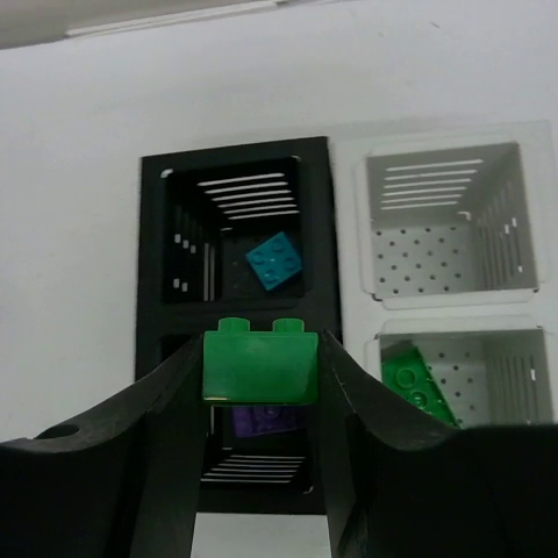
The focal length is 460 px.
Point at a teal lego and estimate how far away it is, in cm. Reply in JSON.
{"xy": [274, 260], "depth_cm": 32.4}
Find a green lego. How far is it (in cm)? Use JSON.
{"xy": [415, 384], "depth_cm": 30.1}
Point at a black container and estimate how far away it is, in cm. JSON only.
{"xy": [324, 233], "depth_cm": 23.4}
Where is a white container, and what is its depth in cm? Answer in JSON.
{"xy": [543, 305], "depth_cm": 20.8}
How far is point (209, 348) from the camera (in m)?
0.13
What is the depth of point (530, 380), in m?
0.22
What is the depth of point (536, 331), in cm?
21.2
